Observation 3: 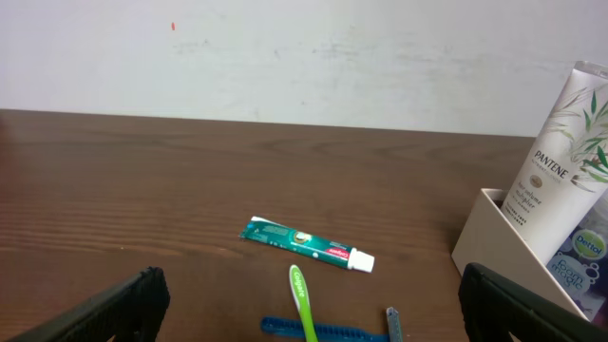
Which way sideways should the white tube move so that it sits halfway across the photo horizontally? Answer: Left.
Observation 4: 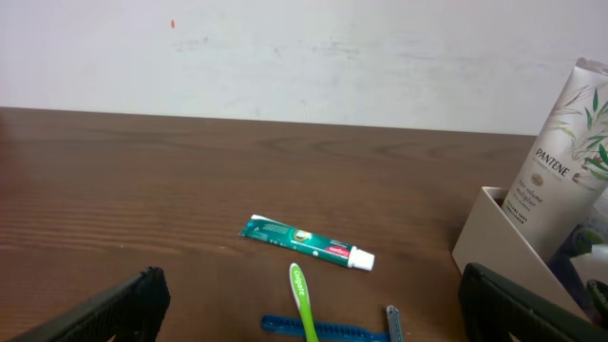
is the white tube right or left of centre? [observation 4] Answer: Right.
